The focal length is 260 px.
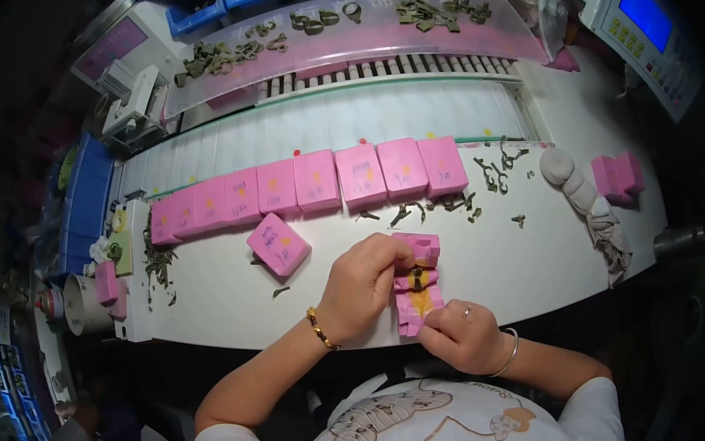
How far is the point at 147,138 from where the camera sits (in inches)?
17.11

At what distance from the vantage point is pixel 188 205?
0.344 m

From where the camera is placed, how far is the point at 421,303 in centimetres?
28.1

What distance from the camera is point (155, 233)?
13.42 inches

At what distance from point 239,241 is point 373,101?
0.954ft

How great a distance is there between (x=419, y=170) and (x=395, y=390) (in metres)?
0.295

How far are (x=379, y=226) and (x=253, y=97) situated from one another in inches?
12.54

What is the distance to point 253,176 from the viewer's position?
34.1 centimetres

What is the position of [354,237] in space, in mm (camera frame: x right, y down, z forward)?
(2, 22, 340)

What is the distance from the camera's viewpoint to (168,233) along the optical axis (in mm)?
340

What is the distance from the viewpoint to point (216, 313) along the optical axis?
13.11 inches

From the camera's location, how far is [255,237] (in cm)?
32.1

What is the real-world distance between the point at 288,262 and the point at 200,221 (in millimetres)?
154

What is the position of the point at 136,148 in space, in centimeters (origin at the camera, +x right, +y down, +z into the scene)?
(-48.9, -17.6, 43.5)

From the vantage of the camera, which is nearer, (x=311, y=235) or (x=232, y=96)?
(x=311, y=235)

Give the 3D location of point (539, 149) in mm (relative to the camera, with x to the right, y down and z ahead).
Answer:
(307, -119, 339)

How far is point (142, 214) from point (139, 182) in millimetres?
93

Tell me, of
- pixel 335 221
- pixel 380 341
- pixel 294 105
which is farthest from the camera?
pixel 294 105

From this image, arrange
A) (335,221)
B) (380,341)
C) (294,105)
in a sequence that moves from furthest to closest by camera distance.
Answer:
(294,105) > (335,221) > (380,341)

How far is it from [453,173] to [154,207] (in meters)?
0.465

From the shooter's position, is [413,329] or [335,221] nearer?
[413,329]

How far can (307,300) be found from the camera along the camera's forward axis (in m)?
0.329
